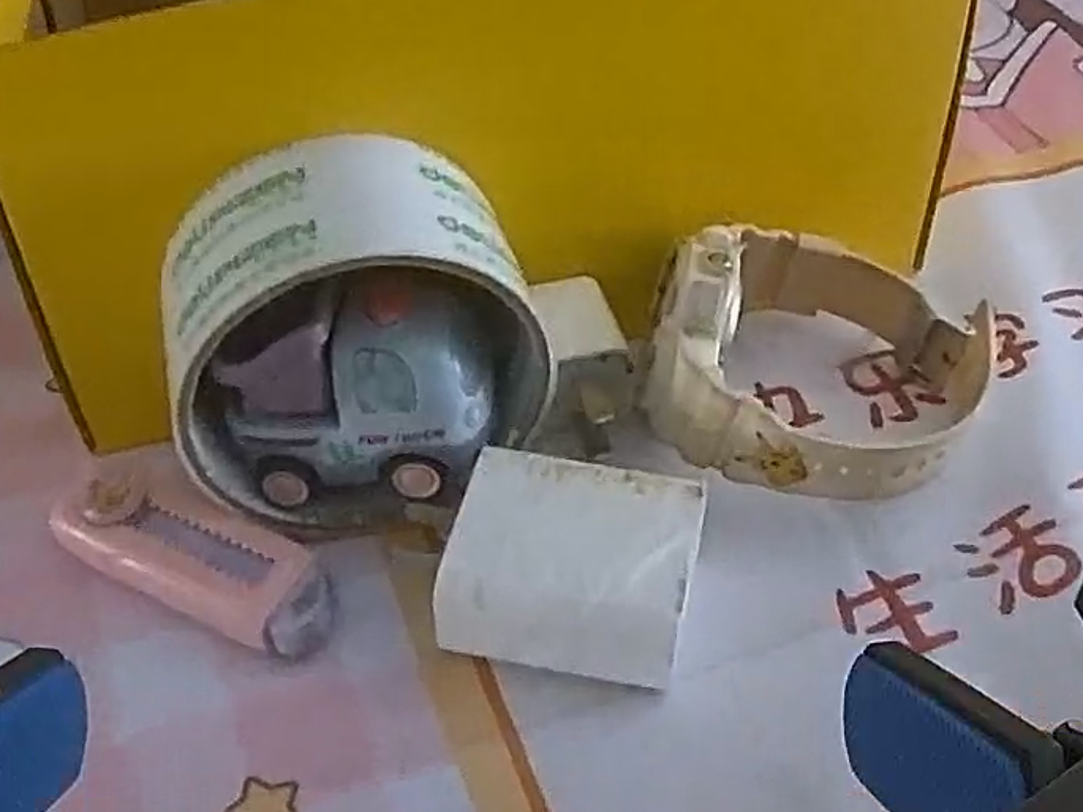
Question: Depth reading at the toy car seen at (372,389), in m?
Answer: 0.247 metres

Question: I need the width of the tape roll. Answer in m.
Answer: 0.075 metres

Question: Which is the more faraway one, the cream watch strap or the tape roll?
Answer: The cream watch strap

